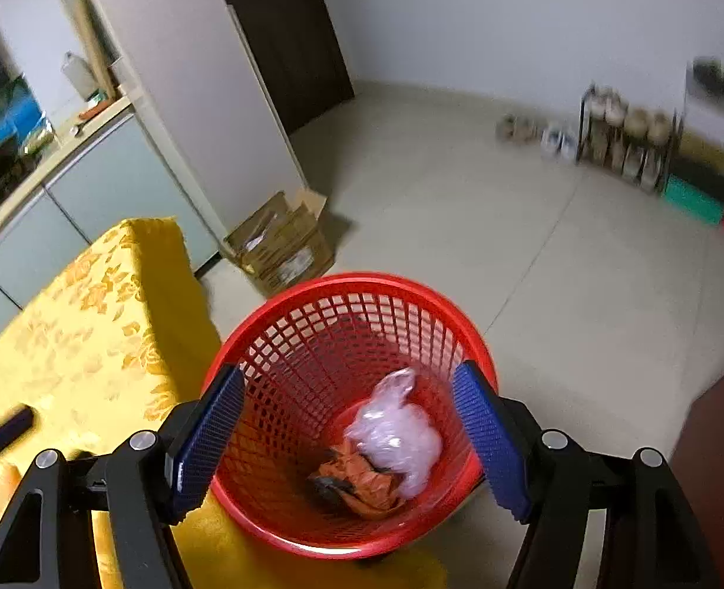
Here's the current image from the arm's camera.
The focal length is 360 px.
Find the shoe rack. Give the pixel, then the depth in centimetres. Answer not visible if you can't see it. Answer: (629, 138), 103.0 centimeters
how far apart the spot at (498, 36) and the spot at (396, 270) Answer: 124.2 centimeters
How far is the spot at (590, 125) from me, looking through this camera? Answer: 113.0 centimeters
